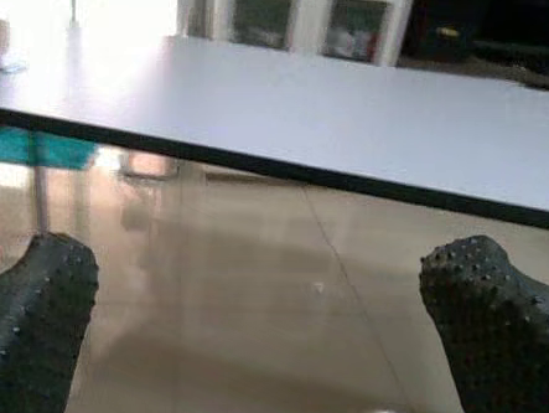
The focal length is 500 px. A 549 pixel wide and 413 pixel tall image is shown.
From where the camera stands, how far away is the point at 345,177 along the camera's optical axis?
50.1cm

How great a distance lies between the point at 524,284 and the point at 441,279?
1.7 cm

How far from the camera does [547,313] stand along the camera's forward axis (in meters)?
0.075

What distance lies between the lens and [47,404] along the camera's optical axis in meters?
0.074

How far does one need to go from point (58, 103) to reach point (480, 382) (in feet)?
1.938

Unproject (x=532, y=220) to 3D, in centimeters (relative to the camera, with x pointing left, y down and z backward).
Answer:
(-24.5, 1.4, -50.2)

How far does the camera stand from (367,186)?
19.84 inches

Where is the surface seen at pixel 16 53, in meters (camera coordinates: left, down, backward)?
(0.367, -0.218, -0.689)

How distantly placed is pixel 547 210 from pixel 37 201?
3.793 feet

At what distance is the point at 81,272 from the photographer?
9.2cm

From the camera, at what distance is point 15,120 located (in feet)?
1.786

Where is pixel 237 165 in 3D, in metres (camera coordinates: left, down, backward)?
(0.038, -0.041, -0.512)

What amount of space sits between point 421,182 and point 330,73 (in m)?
0.451

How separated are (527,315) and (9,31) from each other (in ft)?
2.510

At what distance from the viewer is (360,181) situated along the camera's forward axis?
502mm

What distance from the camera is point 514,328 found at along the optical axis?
7.8cm

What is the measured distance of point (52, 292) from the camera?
77 millimetres
